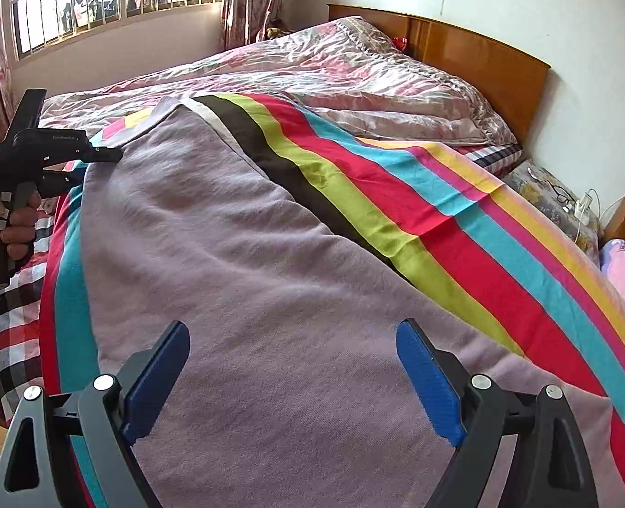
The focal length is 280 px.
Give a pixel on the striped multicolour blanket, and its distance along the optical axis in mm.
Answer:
(454,220), 283 mm

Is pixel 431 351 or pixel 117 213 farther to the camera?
pixel 117 213

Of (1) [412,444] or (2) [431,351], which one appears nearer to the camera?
(2) [431,351]

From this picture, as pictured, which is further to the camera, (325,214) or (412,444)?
(325,214)

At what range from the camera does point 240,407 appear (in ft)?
0.457

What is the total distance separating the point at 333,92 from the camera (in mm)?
811

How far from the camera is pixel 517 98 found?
947 millimetres

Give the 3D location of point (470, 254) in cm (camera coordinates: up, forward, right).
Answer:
(-0.1, 25.5, 15.9)

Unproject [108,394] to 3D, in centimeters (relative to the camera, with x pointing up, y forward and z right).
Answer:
(-4.1, 5.8, -5.8)

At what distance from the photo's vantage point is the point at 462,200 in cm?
31.4

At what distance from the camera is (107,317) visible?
0.164m

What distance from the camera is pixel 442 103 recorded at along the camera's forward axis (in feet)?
3.038

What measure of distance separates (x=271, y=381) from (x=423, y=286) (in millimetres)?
140

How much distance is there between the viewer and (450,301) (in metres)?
0.211

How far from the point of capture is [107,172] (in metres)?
0.255

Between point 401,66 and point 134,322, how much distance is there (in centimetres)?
145.7

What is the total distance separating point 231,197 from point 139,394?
20.7 centimetres

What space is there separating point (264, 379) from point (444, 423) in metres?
0.109
